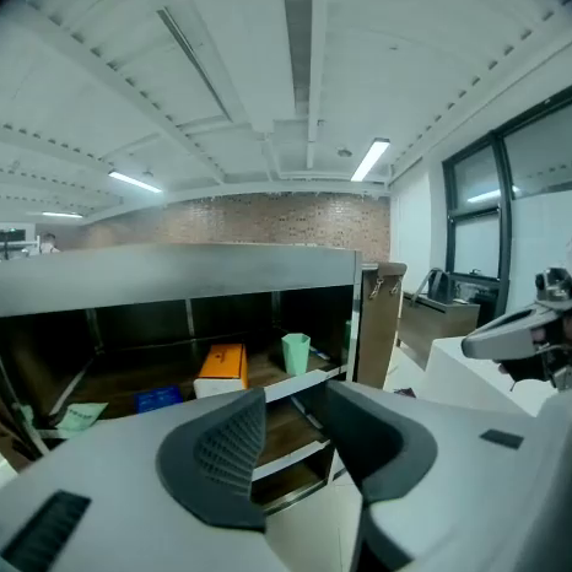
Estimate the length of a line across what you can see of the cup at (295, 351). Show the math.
Physical span ≈ 10.6 cm
Edges: (295, 333), (295, 376)
Span in pixels = 376 - 333 = 43 px
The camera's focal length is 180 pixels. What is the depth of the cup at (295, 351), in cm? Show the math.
Distance from the camera = focal length * physical span / span in pixels = 180 * 10.6 / 43 = 44.4 cm
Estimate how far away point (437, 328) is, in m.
1.497
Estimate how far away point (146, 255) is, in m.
0.199
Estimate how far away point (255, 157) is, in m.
2.690
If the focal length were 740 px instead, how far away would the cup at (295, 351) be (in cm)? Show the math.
Distance from the camera = focal length * physical span / span in pixels = 740 * 10.6 / 43 = 182.4 cm
